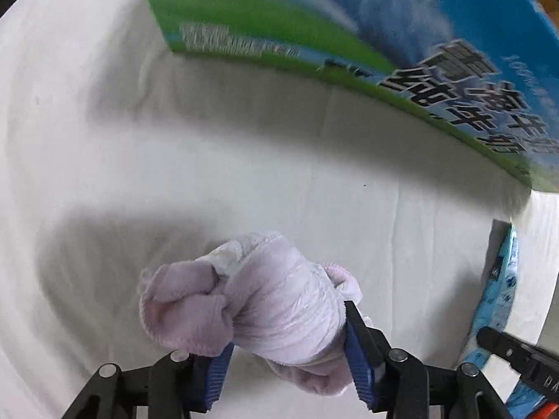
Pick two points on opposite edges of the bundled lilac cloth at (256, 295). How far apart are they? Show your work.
Real span ≈ 4.9 cm
Endpoints: (240, 348), (276, 233)
Span in pixels = √((276 - 240)² + (348 - 233)²) = 121 px
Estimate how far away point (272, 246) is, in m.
0.10
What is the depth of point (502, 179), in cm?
19.8
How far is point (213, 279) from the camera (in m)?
0.09
